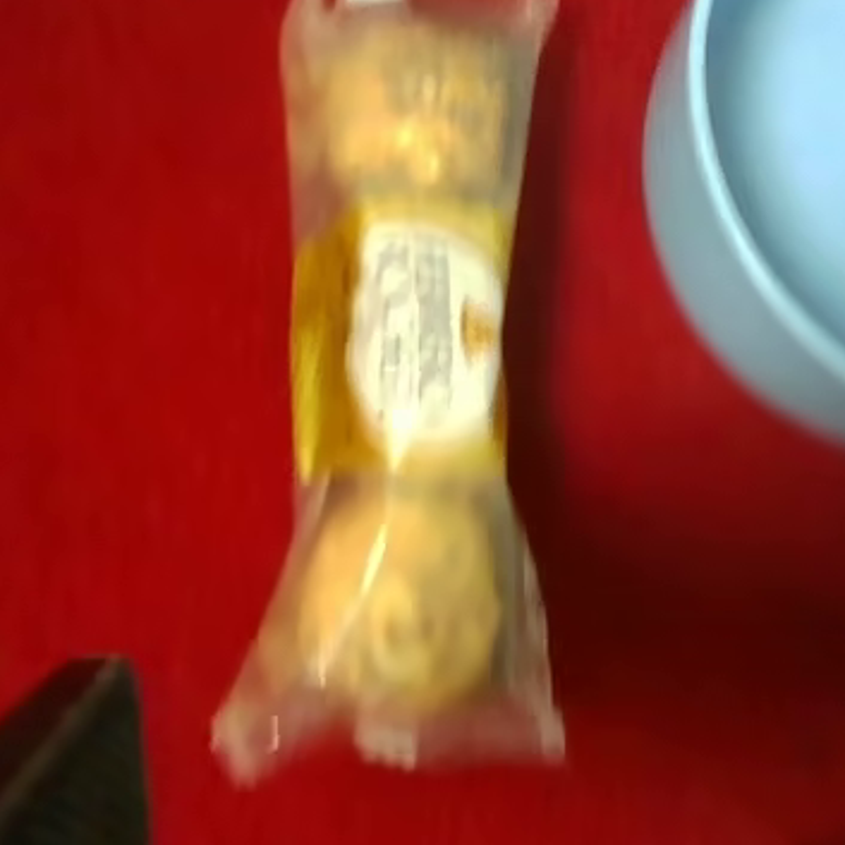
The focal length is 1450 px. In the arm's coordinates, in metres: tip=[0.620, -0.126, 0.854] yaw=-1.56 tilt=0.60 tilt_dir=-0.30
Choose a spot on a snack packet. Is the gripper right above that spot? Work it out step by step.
Snack packet: pixel (400, 645)
Going straight down, the gripper lands at: (391, 684)
Error right in the picture ≈ 0.001 m
Error up in the picture ≈ 0.006 m
Picture right, in the arm's axes = (cos(yaw), sin(yaw)) = (cos(-1.56), sin(-1.56)) = (0.011, -1.000)
Picture up, in the arm's axes = (-sin(yaw), cos(yaw)) = (1.000, 0.011)
Move = error right × picture right + error up × picture up = 0.001 × (0.011, -1.000) + 0.006 × (1.000, 0.011) = (0.006, -0.001) m
New position = tip + move = (0.620, -0.126) + (0.006, -0.001) = (0.626, -0.127) m
Distance to move = √(0.006² + (-0.001)²) = 0.006 m
Lined up (within 0.02 m)? 0.006 < 0.02, so yes
